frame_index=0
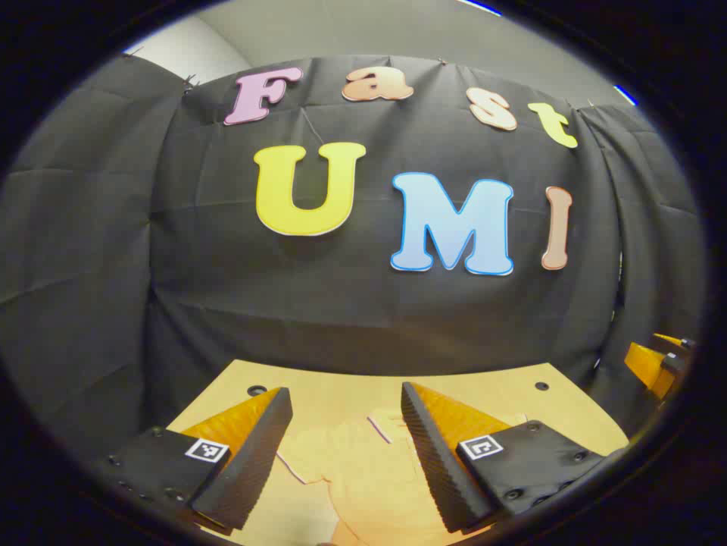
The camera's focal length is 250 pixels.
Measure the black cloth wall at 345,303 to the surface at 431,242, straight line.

Roughly 12.9 inches

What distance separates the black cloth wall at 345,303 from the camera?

Roughly 28.2 inches

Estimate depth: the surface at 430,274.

Roughly 27.2 inches

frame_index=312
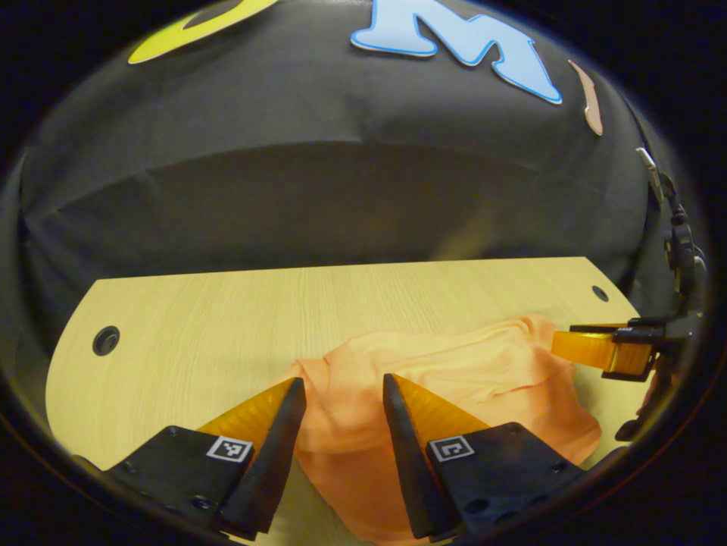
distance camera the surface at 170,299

Roughly 10.0 inches

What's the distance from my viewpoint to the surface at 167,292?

Roughly 10.3 inches

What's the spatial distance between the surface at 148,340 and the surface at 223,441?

Roughly 10.2 inches

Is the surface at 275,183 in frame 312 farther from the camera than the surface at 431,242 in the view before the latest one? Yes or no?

No

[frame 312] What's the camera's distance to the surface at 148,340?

Roughly 7.6 inches

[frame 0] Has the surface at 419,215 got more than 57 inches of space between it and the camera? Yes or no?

No

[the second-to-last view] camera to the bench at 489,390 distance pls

Roughly 23.0 inches

